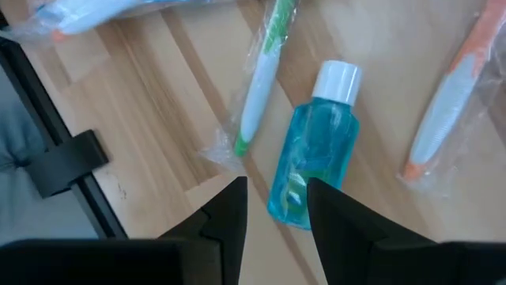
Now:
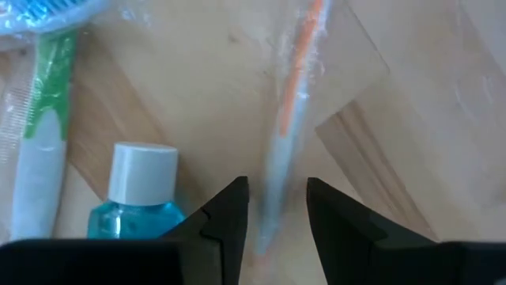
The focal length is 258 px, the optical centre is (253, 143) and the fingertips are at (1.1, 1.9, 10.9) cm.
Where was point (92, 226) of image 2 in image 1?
[295, 116]
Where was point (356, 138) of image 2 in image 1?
out of view
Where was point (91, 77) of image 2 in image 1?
[301, 19]
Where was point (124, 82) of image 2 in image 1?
[322, 24]
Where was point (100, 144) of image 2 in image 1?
[299, 65]
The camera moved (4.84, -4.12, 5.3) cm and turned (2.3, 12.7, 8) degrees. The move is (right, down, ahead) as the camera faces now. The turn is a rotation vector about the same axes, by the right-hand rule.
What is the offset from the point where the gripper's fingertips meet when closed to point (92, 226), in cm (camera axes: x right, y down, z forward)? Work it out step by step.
In image 1: (295, 116)
Lens distortion: small
Corrected for the turn = (295, 116) rotated by (-2.3, -12.7, -8) degrees = (234, 125)
Shift in x = 234 - 92 = 142 px
Pixels from centre = 234 - 253 = -19 px
Depth = (focal length * move right - pixels from centre * move ahead) / shift = (258 * 4.84 - (-19) * 5.3) / 142 = (1248.72 - (-100.7)) / 142 = 1349.42 / 142 = 9.5 cm
Right of the camera = (x - centre x) * depth / focal length = (92 - 253) * 9.5 / 258 = -5.9 cm
Down from the camera = (y - centre y) * depth / focal length = (226 - 143) * 9.5 / 258 = 3.1 cm
Offset = (right, down, depth) - fingertips = (-5.9, 3.1, 9.5) - (1.1, 1.9, 10.9) = (-7.0, 1.2, -1.4) cm
Between the fingers? no
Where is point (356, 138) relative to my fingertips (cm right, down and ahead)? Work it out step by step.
In image 1: out of view, so can't triangulate
Depth by eye ~ 11.1 cm
Right of the camera = (x - centre x) * depth / focal length = (356 - 253) * 11.1 / 258 = 4.4 cm
Down from the camera = (y - centre y) * depth / focal length = (138 - 143) * 11.1 / 258 = -0.2 cm
Offset = (right, down, depth) - fingertips = (4.4, -0.2, 11.1) - (1.1, 1.9, 10.9) = (3.3, -2.1, 0.2) cm
Between the fingers? no
